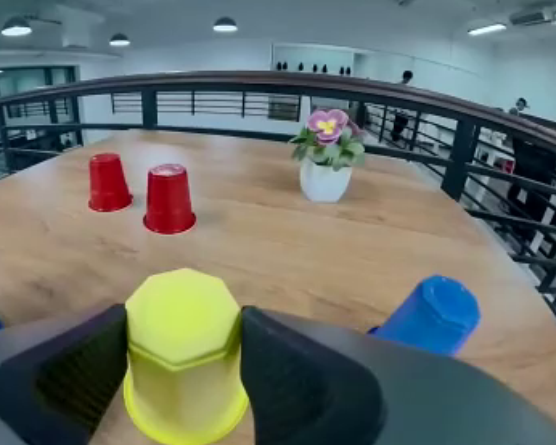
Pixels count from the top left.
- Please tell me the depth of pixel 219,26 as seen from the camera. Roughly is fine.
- About 4.02 m.
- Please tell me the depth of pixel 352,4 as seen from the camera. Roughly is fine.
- About 4.02 m.
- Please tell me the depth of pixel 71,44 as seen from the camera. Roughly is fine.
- About 2.67 m.
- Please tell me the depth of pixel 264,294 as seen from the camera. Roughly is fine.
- About 0.24 m.
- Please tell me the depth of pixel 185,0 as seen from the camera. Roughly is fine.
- About 3.92 m.
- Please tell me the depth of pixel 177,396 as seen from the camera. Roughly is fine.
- About 0.09 m.
